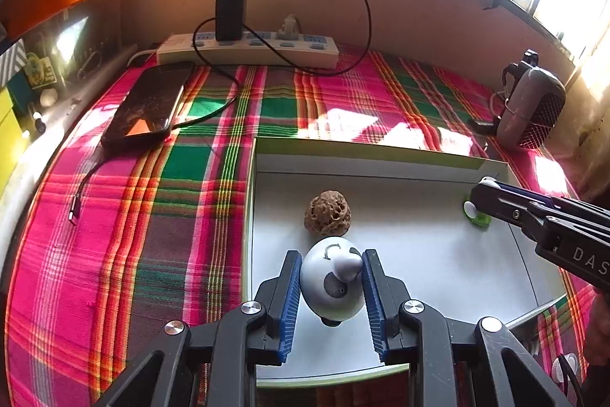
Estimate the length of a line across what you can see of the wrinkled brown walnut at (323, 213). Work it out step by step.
Actual span: about 2.8 cm
Endpoints: (305, 213), (350, 213)
Span in pixels = 350 - 305 = 45 px
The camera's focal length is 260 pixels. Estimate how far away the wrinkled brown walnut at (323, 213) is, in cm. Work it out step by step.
Distance = focal length * actual span / span in pixels = 260 * 2.8 / 45 = 16.2 cm
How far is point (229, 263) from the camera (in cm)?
14.7
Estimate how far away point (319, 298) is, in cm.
10.7
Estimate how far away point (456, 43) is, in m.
0.415
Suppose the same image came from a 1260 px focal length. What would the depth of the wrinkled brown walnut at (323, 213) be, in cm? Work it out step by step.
Distance = focal length * actual span / span in pixels = 1260 * 2.8 / 45 = 78.4 cm
